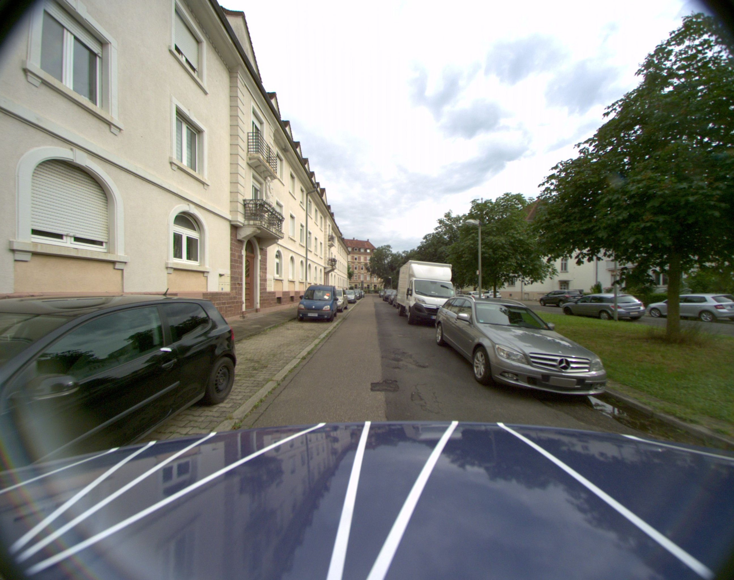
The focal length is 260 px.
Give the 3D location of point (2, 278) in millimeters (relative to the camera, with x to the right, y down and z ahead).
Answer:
(-5709, -226, 4020)

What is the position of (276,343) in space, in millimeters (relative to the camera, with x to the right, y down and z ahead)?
(-2883, 1569, 8065)

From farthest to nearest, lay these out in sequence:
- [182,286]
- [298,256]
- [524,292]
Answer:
[524,292]
[298,256]
[182,286]

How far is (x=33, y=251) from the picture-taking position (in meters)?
4.51

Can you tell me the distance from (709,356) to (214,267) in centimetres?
1415

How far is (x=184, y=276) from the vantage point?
26.2 ft

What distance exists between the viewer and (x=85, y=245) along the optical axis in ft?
17.3

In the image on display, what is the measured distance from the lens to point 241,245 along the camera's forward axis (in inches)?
441

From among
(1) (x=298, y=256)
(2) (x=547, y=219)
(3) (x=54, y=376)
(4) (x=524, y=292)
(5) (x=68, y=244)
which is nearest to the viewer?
(3) (x=54, y=376)

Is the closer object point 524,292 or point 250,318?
point 250,318

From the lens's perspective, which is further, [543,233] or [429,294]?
[429,294]

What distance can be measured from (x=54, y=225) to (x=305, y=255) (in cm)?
1727

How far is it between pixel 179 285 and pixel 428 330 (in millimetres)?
8848

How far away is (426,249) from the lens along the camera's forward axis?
79.8 feet

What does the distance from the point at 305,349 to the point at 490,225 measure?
13.6 m

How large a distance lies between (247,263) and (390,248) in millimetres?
59038

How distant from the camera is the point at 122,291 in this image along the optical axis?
5944mm

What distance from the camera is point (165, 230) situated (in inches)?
280

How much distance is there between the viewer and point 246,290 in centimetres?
1211

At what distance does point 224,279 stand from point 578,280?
149 ft

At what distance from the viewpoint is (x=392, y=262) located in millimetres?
71737

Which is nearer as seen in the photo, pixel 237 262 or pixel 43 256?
pixel 43 256

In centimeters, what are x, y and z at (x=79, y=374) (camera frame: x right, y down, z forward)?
(-262, 74, 234)
